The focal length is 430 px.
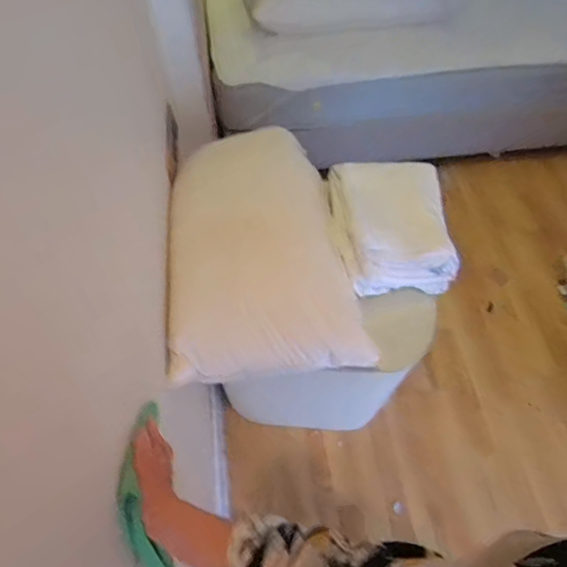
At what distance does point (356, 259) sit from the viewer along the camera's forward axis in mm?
918

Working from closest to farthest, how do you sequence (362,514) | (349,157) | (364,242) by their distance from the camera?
(364,242), (362,514), (349,157)

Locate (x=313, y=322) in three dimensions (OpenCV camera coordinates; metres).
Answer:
(0.058, 0.077, 0.831)

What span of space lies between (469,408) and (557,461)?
0.29 metres

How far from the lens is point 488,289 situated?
157.7cm

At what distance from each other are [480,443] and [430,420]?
174 millimetres

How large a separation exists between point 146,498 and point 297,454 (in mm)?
894

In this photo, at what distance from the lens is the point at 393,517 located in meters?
1.20

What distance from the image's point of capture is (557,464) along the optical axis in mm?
1377

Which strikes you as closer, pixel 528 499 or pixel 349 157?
pixel 528 499

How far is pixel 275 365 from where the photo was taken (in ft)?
2.68

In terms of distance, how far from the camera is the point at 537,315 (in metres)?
1.43

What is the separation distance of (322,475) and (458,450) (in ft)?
1.81

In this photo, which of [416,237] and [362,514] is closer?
[416,237]

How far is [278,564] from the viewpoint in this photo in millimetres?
401

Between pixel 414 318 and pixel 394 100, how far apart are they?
76.5cm

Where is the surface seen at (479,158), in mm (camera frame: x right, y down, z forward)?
(835, -530, 1822)

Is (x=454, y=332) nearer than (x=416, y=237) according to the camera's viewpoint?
No

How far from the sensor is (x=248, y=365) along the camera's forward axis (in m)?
0.81

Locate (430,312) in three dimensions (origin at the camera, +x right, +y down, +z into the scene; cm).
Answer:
(35.3, 7.0, 103.0)

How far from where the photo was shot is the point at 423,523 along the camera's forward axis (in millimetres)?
1181

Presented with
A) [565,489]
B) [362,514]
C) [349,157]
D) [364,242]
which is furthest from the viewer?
[349,157]

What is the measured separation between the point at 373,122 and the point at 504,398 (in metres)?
1.08
